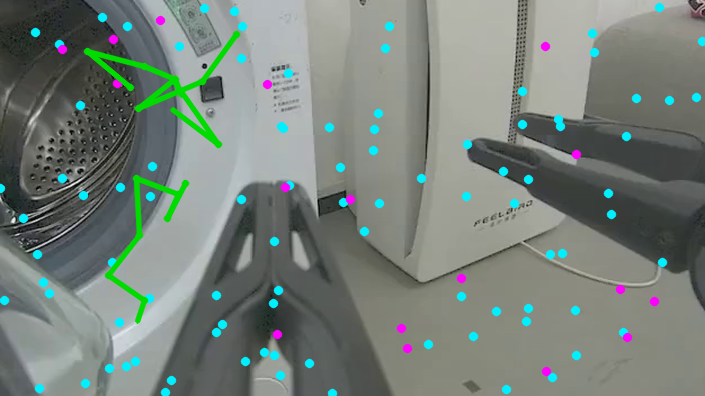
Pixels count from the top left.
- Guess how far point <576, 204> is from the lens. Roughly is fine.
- 25 cm.
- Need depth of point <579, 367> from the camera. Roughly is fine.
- 85 cm.
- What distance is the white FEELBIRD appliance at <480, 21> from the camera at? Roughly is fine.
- 82 cm.
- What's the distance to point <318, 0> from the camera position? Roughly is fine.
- 103 cm.
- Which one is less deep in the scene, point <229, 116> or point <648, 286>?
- Point <229, 116>.
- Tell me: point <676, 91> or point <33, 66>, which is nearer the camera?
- Point <33, 66>.
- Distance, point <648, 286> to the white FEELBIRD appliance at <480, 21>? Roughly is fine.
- 55 cm.
